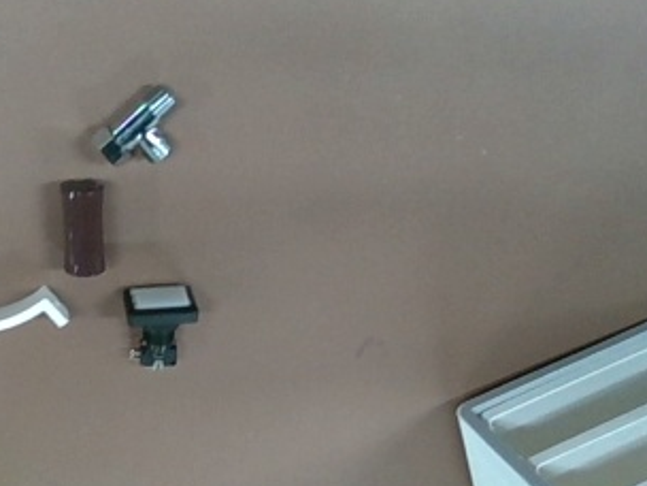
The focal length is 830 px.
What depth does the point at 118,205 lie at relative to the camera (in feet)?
1.854

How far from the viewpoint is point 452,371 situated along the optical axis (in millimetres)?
719

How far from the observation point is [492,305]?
0.708 m

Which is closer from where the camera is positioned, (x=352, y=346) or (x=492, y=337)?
(x=352, y=346)

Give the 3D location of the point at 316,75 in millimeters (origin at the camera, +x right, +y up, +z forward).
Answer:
(-7, 113, 583)

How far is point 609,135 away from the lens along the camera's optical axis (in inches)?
26.90

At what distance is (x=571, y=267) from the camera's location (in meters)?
0.720

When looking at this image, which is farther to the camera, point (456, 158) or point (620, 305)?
point (620, 305)

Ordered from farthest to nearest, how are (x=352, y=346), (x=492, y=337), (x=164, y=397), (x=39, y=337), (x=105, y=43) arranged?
1. (x=492, y=337)
2. (x=352, y=346)
3. (x=164, y=397)
4. (x=39, y=337)
5. (x=105, y=43)

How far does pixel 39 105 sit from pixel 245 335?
0.233 metres

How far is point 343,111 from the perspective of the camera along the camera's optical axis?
59.9 cm

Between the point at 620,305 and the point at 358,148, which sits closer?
the point at 358,148

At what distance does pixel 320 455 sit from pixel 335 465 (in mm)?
20

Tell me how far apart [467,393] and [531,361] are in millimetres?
62

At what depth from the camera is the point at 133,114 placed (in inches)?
21.34

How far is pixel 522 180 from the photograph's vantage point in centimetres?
67.2

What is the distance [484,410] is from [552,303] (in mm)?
106

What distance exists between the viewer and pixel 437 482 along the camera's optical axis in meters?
0.762

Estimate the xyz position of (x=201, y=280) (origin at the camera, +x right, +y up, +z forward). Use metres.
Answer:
(-0.091, -0.028, 0.608)

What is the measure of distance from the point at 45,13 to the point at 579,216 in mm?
441

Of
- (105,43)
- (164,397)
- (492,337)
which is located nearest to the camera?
(105,43)

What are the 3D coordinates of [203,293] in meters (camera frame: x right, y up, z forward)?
(-0.090, -0.037, 0.613)

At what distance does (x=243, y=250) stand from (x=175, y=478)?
0.206 meters
